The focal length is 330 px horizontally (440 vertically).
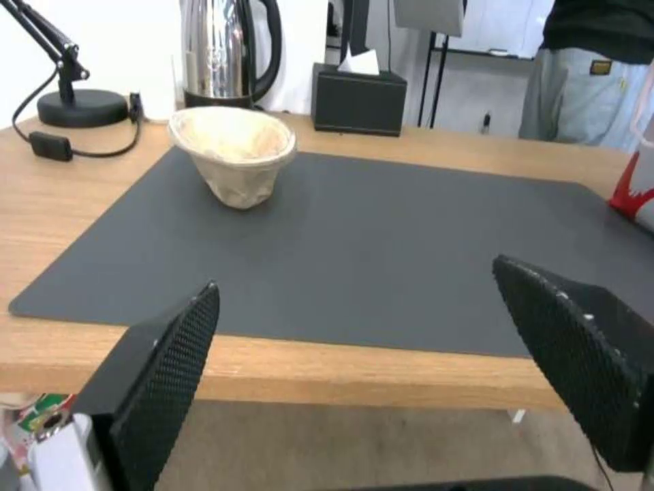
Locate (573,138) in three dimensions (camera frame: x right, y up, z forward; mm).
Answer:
(825, 275, 1083)

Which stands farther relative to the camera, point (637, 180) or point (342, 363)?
point (637, 180)

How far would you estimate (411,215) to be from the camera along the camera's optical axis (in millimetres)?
453

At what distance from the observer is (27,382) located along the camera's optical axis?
0.732 feet

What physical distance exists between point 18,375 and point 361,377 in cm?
23.5

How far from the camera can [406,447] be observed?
1.117 m

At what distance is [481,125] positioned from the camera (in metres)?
2.792

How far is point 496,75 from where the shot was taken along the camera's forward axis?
8.606 feet

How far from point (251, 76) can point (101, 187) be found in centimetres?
37.5

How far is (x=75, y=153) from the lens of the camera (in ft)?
1.614

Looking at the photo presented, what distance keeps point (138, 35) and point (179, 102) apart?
16.0 centimetres

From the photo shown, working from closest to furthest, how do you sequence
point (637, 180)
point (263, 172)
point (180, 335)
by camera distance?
point (180, 335), point (263, 172), point (637, 180)

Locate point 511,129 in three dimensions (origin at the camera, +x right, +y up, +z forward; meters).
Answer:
(1.574, 0.754, 2.776)

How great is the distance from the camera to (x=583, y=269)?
1.252ft

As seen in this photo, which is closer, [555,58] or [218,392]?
[218,392]

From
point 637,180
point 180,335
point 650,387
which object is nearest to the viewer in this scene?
point 650,387

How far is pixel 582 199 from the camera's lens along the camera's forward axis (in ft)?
1.855

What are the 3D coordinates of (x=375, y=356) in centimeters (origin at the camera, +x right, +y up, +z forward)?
(3.9, -6.4, 26.0)

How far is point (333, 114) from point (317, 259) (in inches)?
16.75

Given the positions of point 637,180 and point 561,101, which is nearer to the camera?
point 637,180

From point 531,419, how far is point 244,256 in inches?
53.75

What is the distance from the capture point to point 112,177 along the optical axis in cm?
45.2

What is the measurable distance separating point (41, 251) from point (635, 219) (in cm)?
78.7
